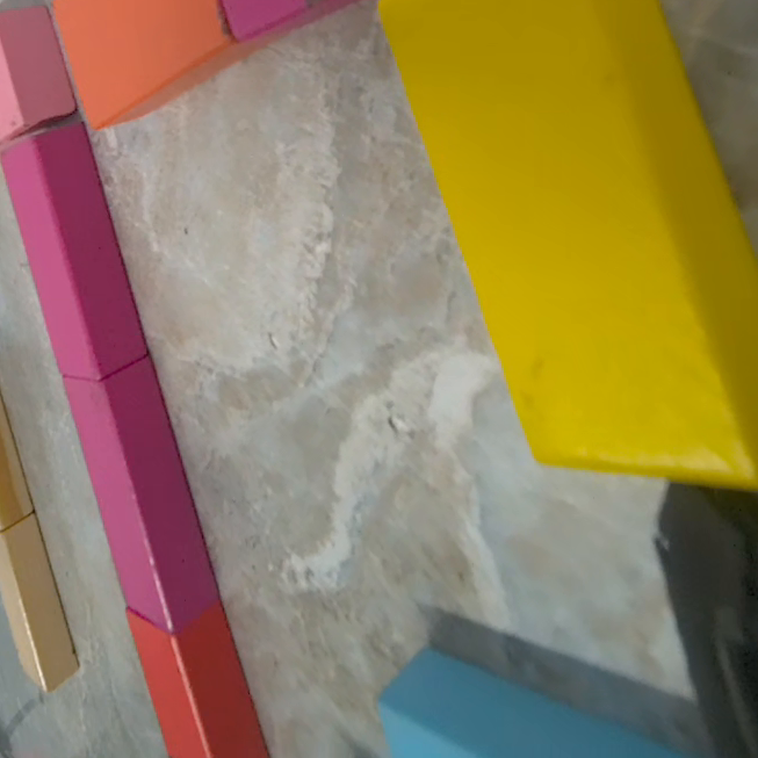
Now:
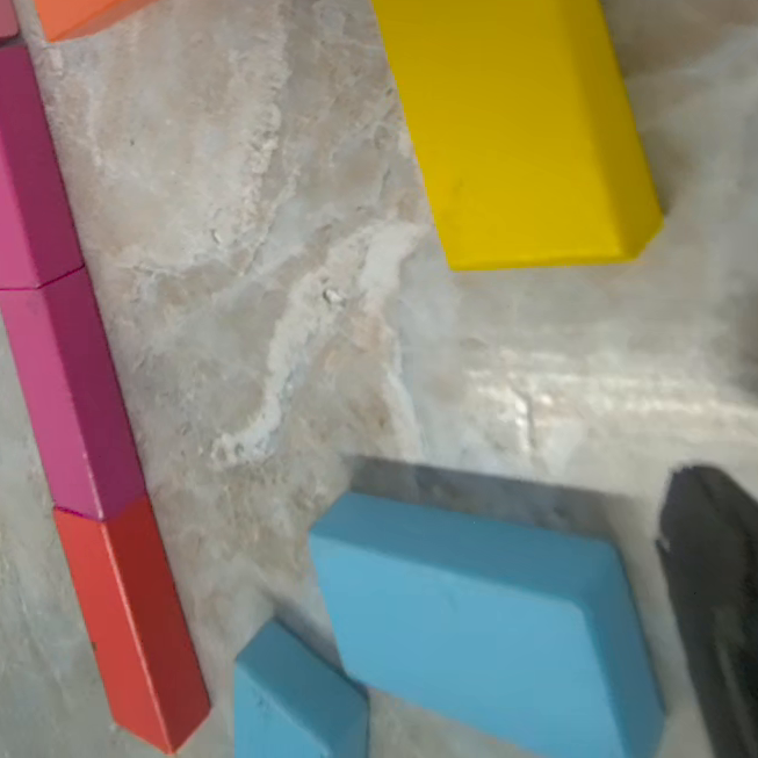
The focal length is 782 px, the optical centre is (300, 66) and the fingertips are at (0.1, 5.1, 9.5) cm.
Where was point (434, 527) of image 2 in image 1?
[525, 713]
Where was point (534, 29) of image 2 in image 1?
[619, 178]
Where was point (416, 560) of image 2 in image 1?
[497, 755]
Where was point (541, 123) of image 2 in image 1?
[634, 286]
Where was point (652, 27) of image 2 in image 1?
out of view
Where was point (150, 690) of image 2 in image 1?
out of view
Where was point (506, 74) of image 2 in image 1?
[587, 228]
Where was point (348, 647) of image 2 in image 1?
out of view
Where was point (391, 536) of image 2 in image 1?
[472, 719]
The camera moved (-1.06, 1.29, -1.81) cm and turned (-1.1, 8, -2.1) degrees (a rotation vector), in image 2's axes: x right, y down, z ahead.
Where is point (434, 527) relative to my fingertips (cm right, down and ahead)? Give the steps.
Same point in image 1: (525, 713)
Lens distortion: small
Without the rotation = (525, 713) rotated by (1.1, -8, 2.1) degrees = (386, 677)
Parallax in y = 677 - 527 = 150 px
Pixels from centre = 677 - 66 = 611 px
Depth = (focal length · move down - pixels from centre · move ahead) / parallax = (782 · 1.29 - 611 · (-1.81)) / 150 = (1008.78 - (-1105.91)) / 150 = 2114.69 / 150 = 14.1 cm
Right of the camera ≈ 2.4 cm
Down from the camera ≈ 7.8 cm
Offset = (right, down, depth) - fingertips = (2.4, 7.8, 14.1) - (0.1, 5.1, 9.5) = (2.3, 2.7, 4.6) cm
Between the fingers? no
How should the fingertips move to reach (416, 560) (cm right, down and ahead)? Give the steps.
Same point in image 1: (497, 755)
Lens distortion: small
Without the rotation = (497, 755) rotated by (1.1, -8, 2.1) degrees = (358, 718)
Parallax in y = 718 - 560 = 158 px
Pixels from centre = 718 - 66 = 652 px
Depth = (focal length · move down - pixels from centre · move ahead) / parallax = (782 · 1.29 - 652 · (-1.81)) / 158 = (1008.78 - (-1180.12)) / 158 = 2188.9 / 158 = 13.9 cm
Right of the camera ≈ 2.1 cm
Down from the camera ≈ 8.2 cm
Offset = (right, down, depth) - fingertips = (2.1, 8.2, 13.9) - (0.1, 5.1, 9.5) = (2.0, 3.1, 4.4) cm
Between the fingers? no
